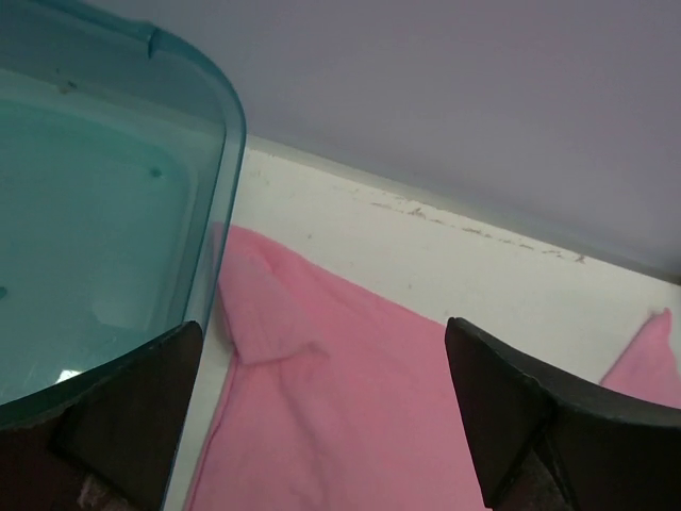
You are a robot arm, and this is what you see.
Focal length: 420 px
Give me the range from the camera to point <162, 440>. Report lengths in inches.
4.5
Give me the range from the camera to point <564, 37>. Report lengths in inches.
10.8
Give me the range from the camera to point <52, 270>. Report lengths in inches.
11.0
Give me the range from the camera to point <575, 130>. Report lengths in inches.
13.7
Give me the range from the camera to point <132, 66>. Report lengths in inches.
11.8
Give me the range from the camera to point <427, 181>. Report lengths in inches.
17.0
